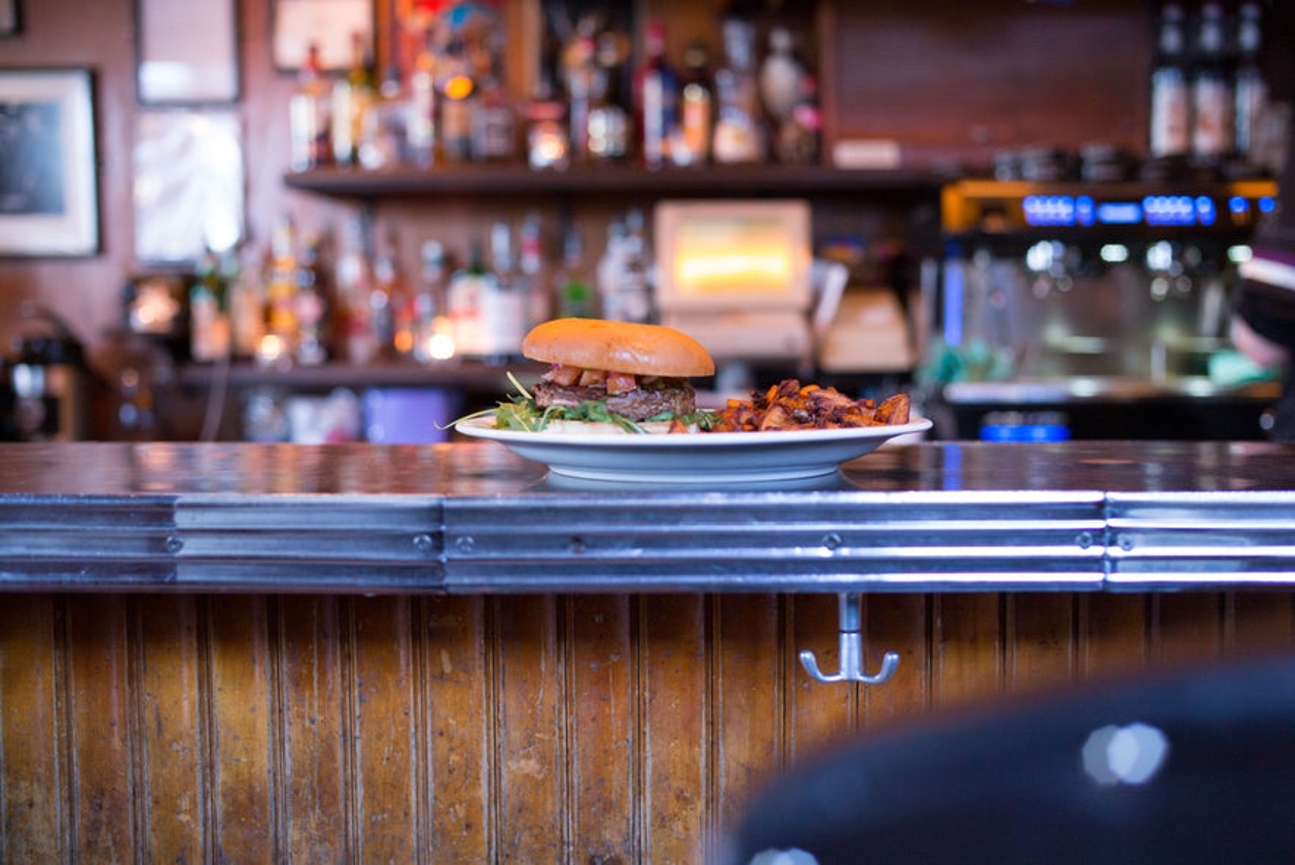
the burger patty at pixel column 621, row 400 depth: 1165 mm
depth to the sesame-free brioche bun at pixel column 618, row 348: 1144 mm
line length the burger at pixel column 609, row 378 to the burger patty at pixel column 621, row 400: 16 mm
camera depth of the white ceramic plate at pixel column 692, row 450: 1104 mm
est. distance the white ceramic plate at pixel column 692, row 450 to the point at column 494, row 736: 245 mm
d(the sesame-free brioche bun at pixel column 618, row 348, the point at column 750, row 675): 227 mm
